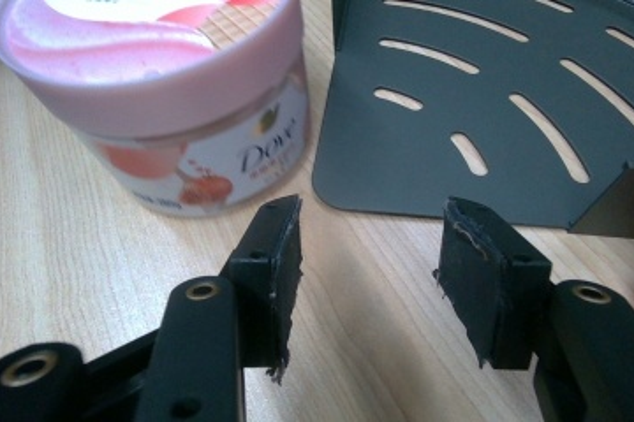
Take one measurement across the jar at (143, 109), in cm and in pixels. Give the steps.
True size ~ 8.3 cm
Edges: (50, 109), (307, 109)
Size in pixels = 307 - 50 = 257 px
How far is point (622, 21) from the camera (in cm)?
20.9
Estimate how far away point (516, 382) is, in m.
0.12
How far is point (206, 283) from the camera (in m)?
0.07
